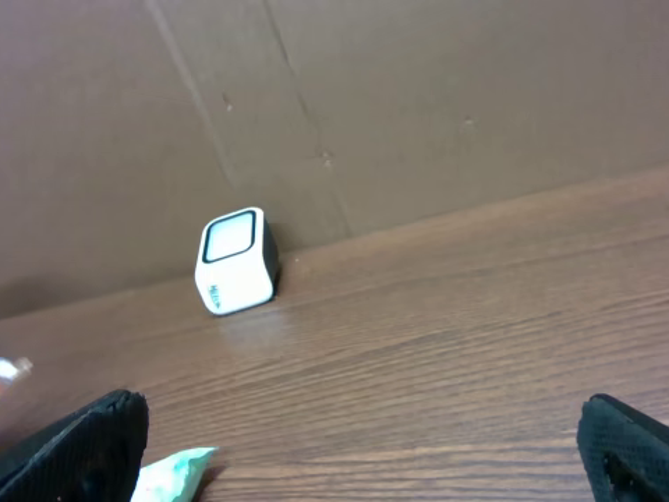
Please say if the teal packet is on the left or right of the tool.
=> left
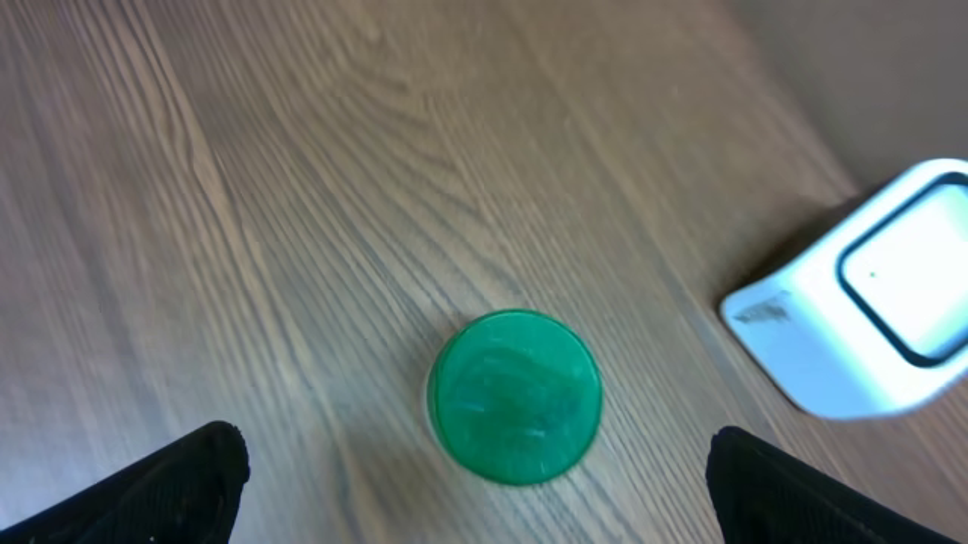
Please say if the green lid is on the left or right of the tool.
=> right
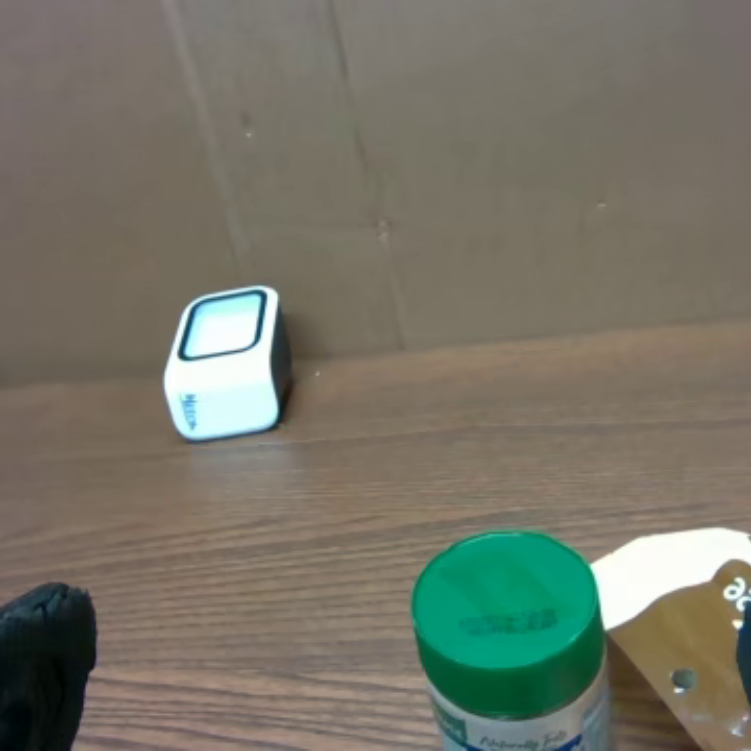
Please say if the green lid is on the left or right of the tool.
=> right
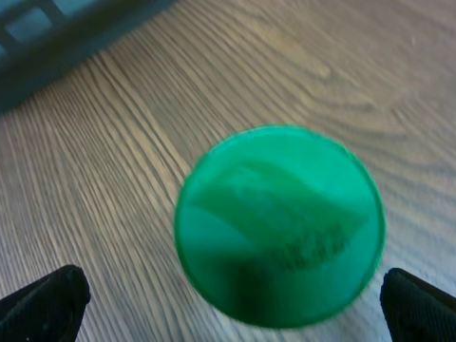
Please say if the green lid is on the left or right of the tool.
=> right
